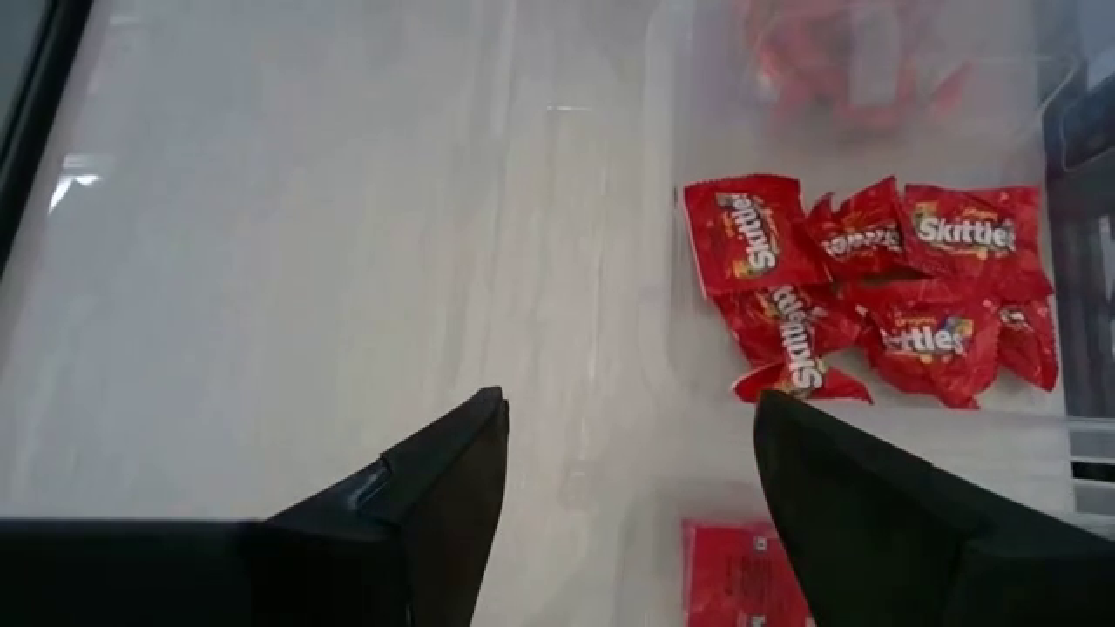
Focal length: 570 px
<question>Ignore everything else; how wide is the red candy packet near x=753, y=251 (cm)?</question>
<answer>Around 6.4 centimetres, I'd say.</answer>
